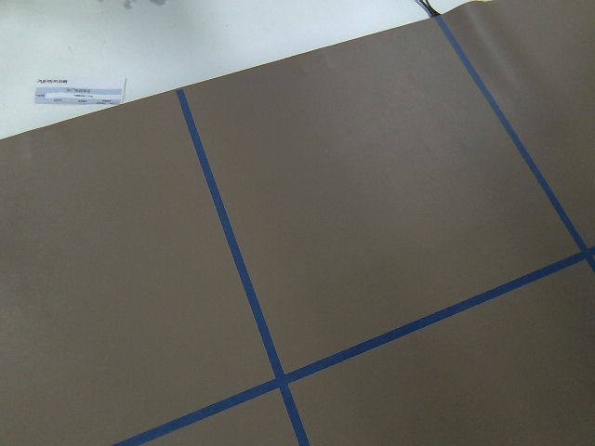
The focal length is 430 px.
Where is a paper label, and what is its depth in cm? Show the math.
Location: (57, 90)
Edge pixels: (35, 90), (124, 90)
Span in pixels = 124 − 35 = 89 px
True span ≈ 14.0 cm
Depth = focal length × true span / span in pixels = 430 × 14.0 / 89 = 67.6 cm
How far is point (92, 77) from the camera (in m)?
0.705
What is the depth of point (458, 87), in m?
0.608
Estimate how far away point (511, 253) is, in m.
0.528
